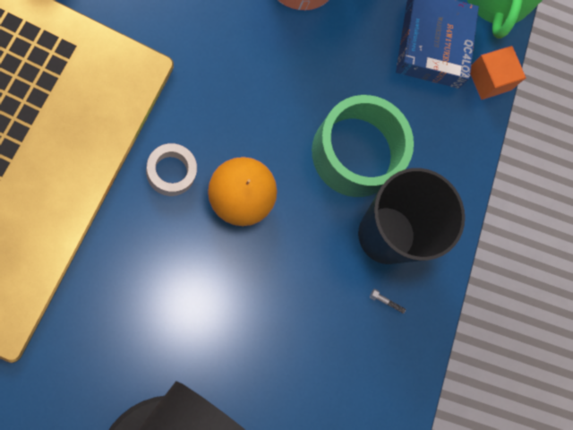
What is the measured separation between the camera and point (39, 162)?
31.43 inches

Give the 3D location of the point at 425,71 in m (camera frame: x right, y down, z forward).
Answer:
(0.145, -0.150, 0.886)

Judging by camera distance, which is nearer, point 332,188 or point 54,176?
point 54,176

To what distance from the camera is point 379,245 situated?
78.1 cm

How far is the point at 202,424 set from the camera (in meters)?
0.550

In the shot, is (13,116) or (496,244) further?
(496,244)

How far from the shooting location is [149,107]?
0.831 m

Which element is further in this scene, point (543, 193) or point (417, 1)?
point (543, 193)

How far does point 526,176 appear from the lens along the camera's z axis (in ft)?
5.634

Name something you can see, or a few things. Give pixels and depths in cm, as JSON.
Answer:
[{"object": "bolt", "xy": [386, 301], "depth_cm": 83.8}, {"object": "box", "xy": [438, 41], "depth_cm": 88.7}]

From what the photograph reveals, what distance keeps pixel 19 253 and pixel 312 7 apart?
1.276ft

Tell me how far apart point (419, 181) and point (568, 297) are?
1.003 metres

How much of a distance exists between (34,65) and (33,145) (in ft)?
0.263

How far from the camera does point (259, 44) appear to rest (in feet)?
2.887

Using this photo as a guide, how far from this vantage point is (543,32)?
5.900 ft

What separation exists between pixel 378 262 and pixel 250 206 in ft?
0.501

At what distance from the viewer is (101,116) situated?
2.688 feet

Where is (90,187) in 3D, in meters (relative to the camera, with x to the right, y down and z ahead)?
(-0.185, -0.026, 0.802)
